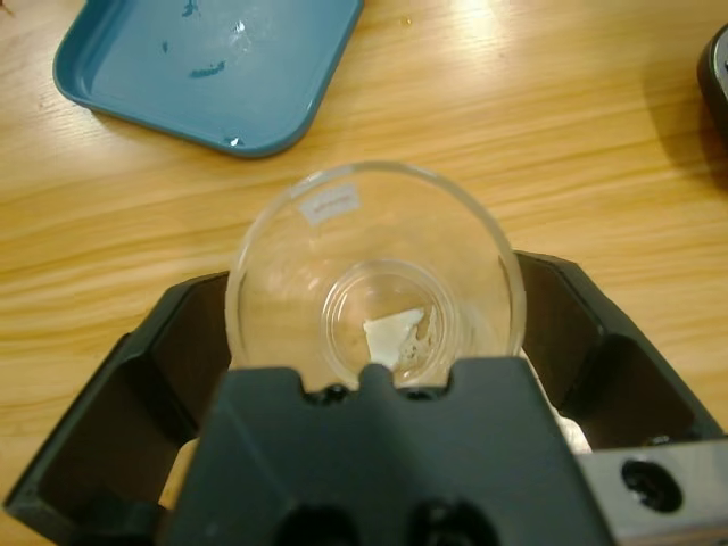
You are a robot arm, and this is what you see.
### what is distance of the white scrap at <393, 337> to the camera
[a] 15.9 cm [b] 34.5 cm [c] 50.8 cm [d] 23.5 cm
a

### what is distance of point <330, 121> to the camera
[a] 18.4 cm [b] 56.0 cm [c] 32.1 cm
a

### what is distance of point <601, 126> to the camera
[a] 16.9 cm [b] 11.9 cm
a

